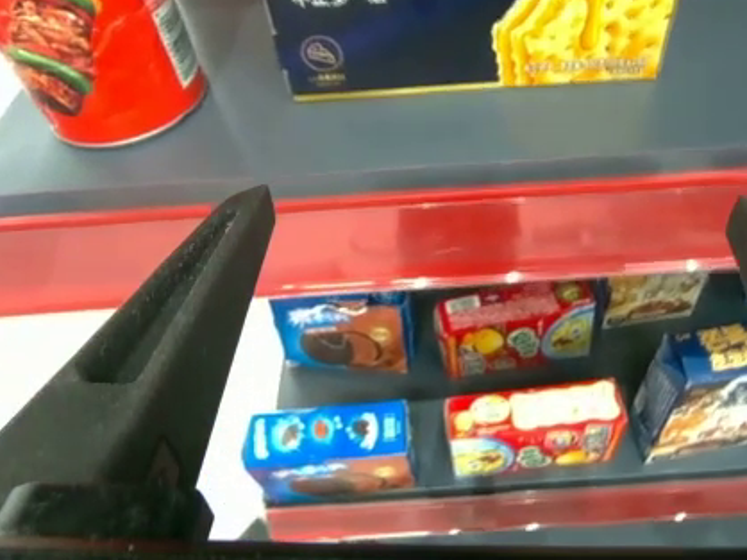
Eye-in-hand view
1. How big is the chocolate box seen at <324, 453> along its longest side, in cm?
about 12.9 cm
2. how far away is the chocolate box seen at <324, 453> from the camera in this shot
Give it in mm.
about 454 mm
